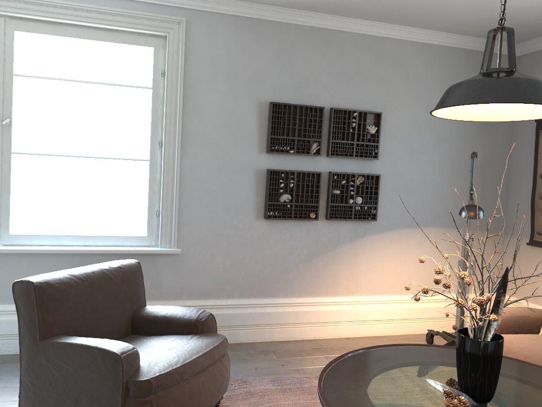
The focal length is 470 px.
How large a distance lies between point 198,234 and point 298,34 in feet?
6.06

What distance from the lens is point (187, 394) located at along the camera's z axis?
88.8 inches

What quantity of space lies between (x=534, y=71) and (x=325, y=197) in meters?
2.29

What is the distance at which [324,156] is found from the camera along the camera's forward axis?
403cm

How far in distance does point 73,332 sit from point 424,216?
10.2 feet

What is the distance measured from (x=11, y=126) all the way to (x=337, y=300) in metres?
2.92

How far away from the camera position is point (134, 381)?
2.11 m

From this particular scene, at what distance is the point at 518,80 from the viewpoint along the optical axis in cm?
169

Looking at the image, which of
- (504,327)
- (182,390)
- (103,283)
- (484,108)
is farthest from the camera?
(504,327)

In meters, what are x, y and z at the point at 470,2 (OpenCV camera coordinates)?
(1.48, -1.47, 3.49)

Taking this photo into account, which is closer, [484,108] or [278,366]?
[484,108]

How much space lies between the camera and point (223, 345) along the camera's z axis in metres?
2.62

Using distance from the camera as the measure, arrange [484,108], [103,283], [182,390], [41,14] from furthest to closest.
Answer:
[41,14] → [103,283] → [182,390] → [484,108]

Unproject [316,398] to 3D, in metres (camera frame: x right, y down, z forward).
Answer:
(0.28, 1.22, 2.90)

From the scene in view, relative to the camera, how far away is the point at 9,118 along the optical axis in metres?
3.39

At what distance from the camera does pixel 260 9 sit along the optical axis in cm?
376

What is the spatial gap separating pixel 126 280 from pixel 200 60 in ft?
5.97

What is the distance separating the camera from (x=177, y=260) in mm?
3735

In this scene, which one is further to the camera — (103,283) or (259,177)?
(259,177)

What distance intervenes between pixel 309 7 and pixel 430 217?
7.02 feet

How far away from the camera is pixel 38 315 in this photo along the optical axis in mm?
2333

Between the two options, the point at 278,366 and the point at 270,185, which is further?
the point at 270,185

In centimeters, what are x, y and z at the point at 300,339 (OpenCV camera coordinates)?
(25, 119, 402)
